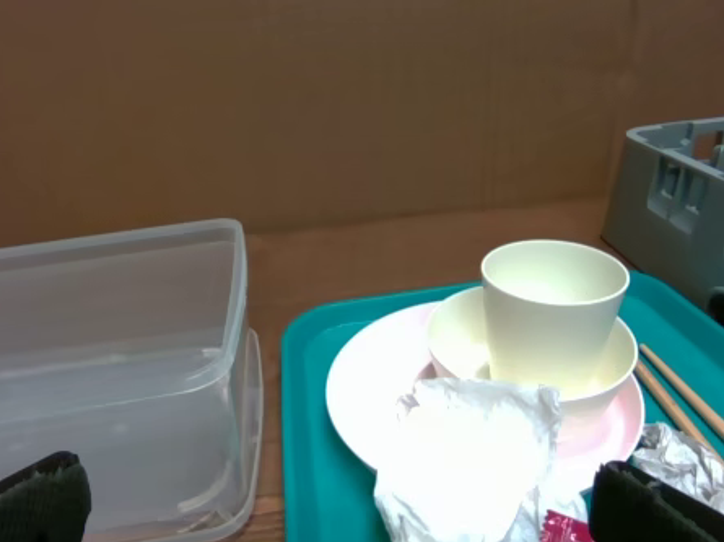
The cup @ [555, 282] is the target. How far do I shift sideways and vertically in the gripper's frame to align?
The alignment correction needed for the cup @ [555, 282] in gripper coordinates is 128 mm right and 60 mm down.
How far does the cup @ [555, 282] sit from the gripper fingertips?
Around 257 mm to the cup @ [555, 282].
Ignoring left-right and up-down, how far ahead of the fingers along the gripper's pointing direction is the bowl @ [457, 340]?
That'd be 240 mm.
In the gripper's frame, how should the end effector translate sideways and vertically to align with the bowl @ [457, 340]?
Move the gripper 80 mm right and 115 mm down.
